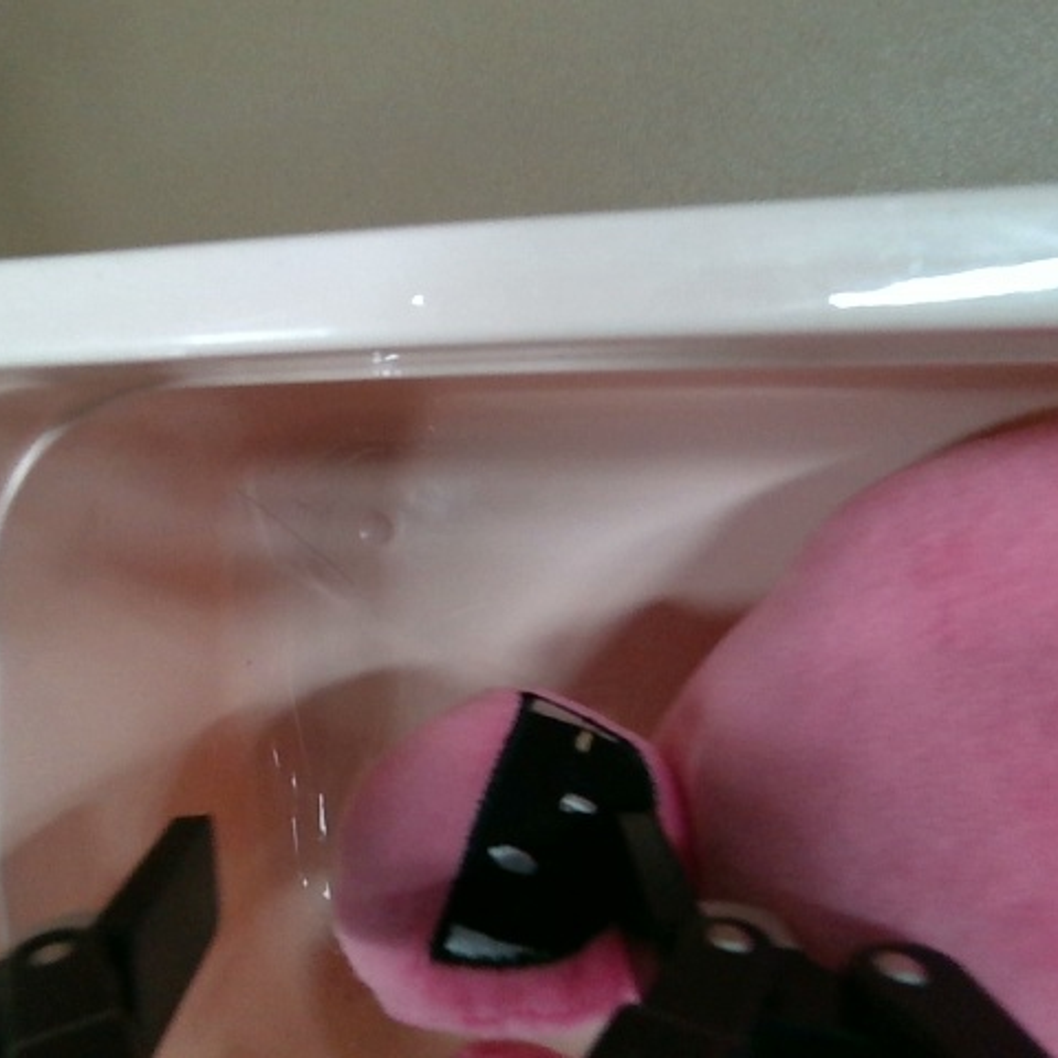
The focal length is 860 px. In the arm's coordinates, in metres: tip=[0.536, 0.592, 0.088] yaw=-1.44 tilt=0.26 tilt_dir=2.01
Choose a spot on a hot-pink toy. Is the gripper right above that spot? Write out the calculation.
Hot-pink toy: pixel (953, 708)
Where the gripper would land: (416, 843)
Gap right in the picture ≈ 0.087 m
Gap up in the picture ≈ 0.040 m
Picture right, in the arm's axes = (cos(yaw), sin(yaw)) = (cos(-1.44), sin(-1.44)) = (0.130, -0.991)
Picture up, in the arm's axes = (-sin(yaw), cos(yaw)) = (0.991, 0.130)
Move = gap right × picture right + gap up × picture up = 0.087 × (0.130, -0.991) + 0.040 × (0.991, 0.130) = (0.051, -0.081) m
New position = tip + move = (0.536, 0.592) + (0.051, -0.081) = (0.587, 0.511) m
Length of the move = √(0.051² + (-0.081)²) = 0.096 m
Lined up (within 0.02 m)? 0.096 ≥ 0.02, so no
